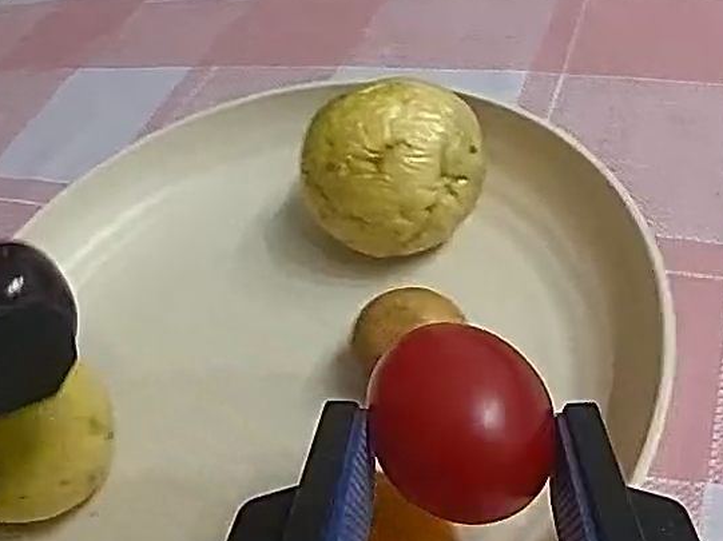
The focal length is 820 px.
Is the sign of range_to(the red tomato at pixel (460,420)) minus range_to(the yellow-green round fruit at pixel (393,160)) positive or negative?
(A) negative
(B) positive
A
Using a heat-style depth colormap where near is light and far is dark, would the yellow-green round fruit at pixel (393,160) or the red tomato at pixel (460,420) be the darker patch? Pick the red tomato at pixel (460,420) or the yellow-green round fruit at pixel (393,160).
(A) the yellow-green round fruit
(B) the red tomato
A
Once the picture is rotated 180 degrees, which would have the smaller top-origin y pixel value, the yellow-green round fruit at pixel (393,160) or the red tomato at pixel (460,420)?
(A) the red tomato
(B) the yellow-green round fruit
A
